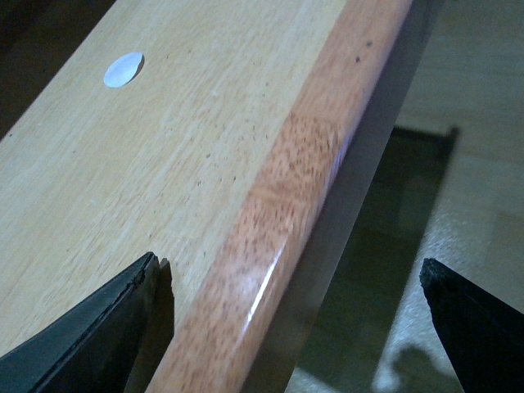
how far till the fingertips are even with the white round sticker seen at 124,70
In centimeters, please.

9.6

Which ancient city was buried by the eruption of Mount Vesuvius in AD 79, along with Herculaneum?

Pompeii

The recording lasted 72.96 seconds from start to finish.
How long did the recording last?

72.96 seconds

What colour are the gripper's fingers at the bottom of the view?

The gripper's fingers are black.

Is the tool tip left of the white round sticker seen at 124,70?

no

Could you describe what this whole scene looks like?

It's a close-up of a pale wooden panel with a rounded, speckled, reddish-brown wooden edge running diagonally across the view. A small white disc sits on the panel near the upper left, and two black gripper fingers reach in from the bottom. The area to the right is dim and greyish, with a darker patch and some soft reflections.

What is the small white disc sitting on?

The pale wooden surface

